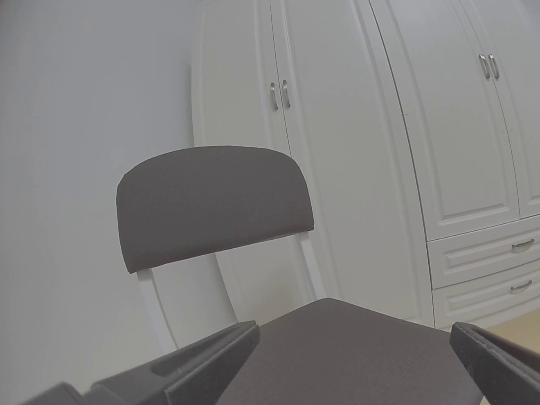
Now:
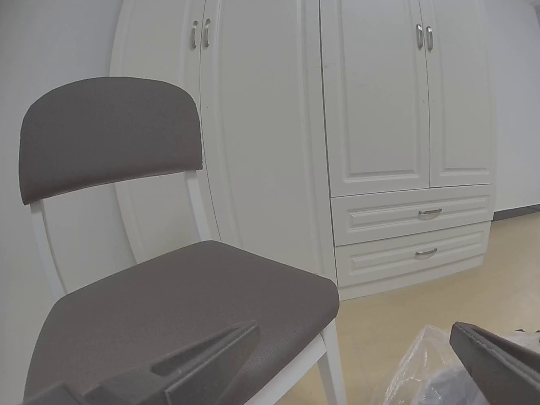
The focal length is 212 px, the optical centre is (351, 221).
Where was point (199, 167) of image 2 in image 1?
[311, 228]
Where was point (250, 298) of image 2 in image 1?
[410, 366]
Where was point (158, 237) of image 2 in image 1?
[256, 287]
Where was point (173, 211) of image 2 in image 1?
[272, 263]
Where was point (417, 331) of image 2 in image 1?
hidden
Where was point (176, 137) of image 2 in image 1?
[288, 202]
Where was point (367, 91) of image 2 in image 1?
[449, 132]
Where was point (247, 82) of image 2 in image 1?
[334, 138]
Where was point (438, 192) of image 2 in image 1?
[529, 222]
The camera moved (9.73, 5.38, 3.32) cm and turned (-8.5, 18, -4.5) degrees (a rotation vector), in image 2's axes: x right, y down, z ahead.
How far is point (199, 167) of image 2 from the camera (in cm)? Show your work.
In image 1: (311, 228)
Lens distortion: too large to triangulate
Depth by eye ≈ 40.0 cm
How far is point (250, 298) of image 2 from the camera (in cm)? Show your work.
In image 1: (410, 366)
Lens distortion: too large to triangulate
Depth by eye ≈ 21.7 cm
